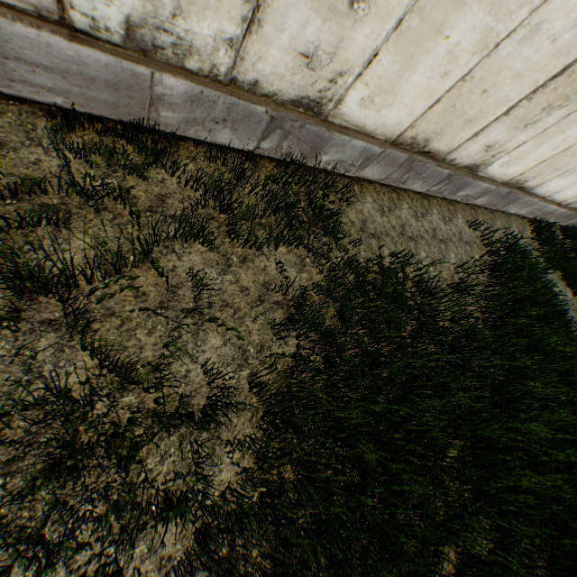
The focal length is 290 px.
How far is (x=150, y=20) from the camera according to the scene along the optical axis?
215 centimetres

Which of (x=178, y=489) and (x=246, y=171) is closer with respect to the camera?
(x=178, y=489)

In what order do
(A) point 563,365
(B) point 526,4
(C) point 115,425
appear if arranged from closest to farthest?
(C) point 115,425
(B) point 526,4
(A) point 563,365

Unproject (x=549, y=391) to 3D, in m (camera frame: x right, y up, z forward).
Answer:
(4.46, -1.76, 4.93)

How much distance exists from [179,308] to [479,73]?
4156 millimetres

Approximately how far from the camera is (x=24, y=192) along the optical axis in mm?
2363

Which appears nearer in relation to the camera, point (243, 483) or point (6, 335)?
point (6, 335)

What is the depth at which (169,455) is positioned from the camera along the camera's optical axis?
85.3 inches

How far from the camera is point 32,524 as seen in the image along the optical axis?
1.80 meters

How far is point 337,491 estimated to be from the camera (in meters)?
2.85

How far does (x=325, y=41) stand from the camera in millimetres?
2568

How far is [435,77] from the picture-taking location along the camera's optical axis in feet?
10.5

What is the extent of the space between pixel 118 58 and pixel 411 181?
4543 mm

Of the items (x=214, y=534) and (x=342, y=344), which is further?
(x=342, y=344)

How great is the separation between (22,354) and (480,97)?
5392 mm

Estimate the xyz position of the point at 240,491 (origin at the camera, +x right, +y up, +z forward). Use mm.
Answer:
(-378, -1592, 2260)

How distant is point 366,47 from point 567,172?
6.45 m

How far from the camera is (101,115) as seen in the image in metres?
2.74

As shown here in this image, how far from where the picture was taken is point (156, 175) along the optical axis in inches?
119

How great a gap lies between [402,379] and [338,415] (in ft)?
3.93

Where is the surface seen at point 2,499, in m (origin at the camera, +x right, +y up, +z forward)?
(-1.76, -1.29, 1.77)

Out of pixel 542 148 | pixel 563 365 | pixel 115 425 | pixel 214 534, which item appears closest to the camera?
pixel 115 425

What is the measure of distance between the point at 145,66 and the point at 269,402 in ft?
10.3
